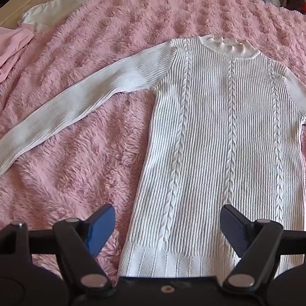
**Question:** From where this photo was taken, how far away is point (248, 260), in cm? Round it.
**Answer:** 7 centimeters or so.

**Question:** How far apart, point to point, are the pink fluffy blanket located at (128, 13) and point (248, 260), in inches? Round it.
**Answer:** approx 28 inches

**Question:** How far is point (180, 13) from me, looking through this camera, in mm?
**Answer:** Somewhere near 671 millimeters.

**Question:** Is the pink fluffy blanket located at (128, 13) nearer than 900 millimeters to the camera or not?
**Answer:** yes

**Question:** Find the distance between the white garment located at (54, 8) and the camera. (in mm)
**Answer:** The depth is 729 millimeters.

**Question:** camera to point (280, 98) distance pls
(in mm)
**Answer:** Depth: 515 millimeters.

